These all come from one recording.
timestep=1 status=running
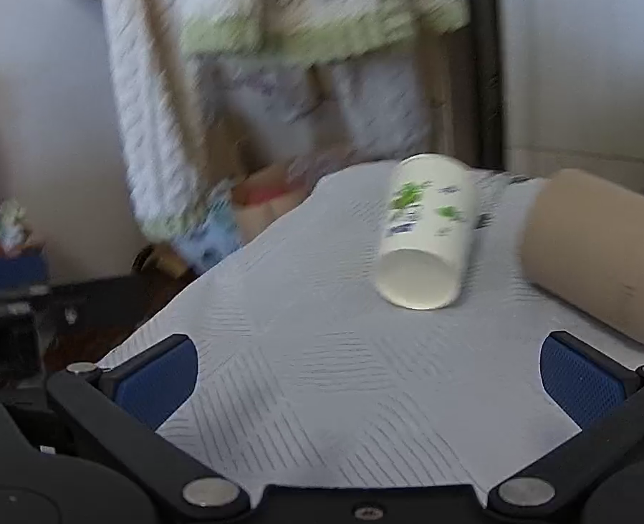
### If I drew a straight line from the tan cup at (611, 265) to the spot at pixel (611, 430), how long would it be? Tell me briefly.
Looks like 213 mm.

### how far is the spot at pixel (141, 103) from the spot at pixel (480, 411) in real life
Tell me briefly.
roughly 786 mm

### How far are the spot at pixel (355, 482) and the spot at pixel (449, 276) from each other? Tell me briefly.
Best guess: 131 mm.

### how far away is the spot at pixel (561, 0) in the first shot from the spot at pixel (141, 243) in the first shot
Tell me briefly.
Just about 1325 mm.

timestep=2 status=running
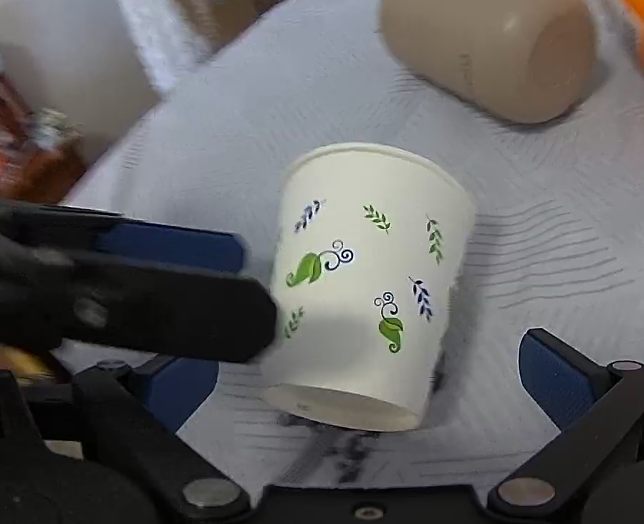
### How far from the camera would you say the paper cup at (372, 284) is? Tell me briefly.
Roughly 148 mm from the viewpoint.

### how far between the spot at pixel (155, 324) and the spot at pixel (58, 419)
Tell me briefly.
They're about 30 mm apart.

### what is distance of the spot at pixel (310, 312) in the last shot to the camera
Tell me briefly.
I'd say 151 mm.

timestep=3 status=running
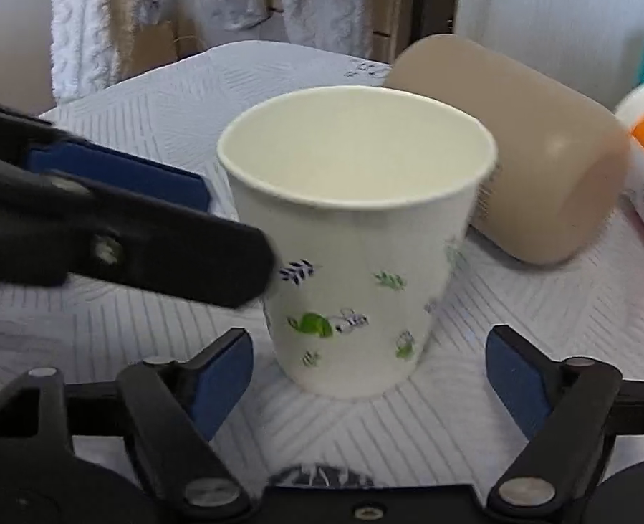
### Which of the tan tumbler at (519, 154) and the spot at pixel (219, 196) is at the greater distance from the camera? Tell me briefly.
The spot at pixel (219, 196) sits farther back.

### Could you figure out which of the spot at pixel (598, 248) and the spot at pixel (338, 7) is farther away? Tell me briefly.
Farther: the spot at pixel (338, 7)

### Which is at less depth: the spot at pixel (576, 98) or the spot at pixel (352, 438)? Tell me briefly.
The spot at pixel (352, 438) is in front.

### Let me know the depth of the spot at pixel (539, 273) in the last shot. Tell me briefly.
215 mm, roughly.

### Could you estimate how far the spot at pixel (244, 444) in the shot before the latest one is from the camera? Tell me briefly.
It's roughly 194 mm from the lens.

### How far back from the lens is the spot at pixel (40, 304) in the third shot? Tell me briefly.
The spot at pixel (40, 304) in the third shot sits about 186 mm away.

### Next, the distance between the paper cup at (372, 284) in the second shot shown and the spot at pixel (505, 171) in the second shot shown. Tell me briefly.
Approximately 120 mm.

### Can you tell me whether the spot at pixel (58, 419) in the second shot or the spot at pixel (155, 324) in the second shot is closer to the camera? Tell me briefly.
The spot at pixel (58, 419) in the second shot is closest.

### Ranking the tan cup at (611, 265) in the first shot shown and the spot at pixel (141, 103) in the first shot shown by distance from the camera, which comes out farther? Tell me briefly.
That would be the spot at pixel (141, 103) in the first shot shown.

